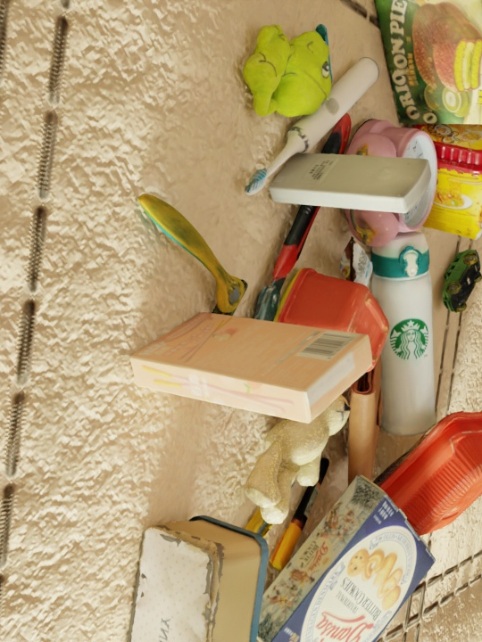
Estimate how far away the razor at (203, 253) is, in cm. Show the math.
Edge pixels: (148, 194), (233, 314)
Actual size parallel to the image plane ~ 11.2 cm
Size in pixels = sqrt((233 - 148)**2 + (314 - 194)**2) = 147 px
Focal length ~ 820 px
Depth = focal length * actual size / size in pixels = 820 * 11.2 / 147 = 62.5 cm
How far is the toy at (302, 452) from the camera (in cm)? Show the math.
Edge pixels: (340, 395), (276, 524)
Actual size parallel to the image plane ~ 13.0 cm
Size in pixels = sqrt((340 - 276)**2 + (524 - 395)**2) = 144 px
Depth = focal length * actual size / size in pixels = 820 * 13.0 / 144 = 74.0 cm
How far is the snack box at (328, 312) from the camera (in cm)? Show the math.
Edge pixels: (283, 290), (388, 335)
Actual size parallel to the image plane ~ 10.5 cm
Size in pixels = sqrt((388 - 283)**2 + (335 - 290)**2) = 114 px
Depth = focal length * actual size / size in pixels = 820 * 10.5 / 114 = 75.5 cm
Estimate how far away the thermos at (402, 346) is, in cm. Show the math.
Edge pixels: (397, 235), (413, 436)
Actual size parallel to the image plane ~ 22.0 cm
Size in pixels = sqrt((413 - 397)**2 + (436 - 235)**2) = 202 px
Depth = focal length * actual size / size in pixels = 820 * 22.0 / 202 = 89.3 cm
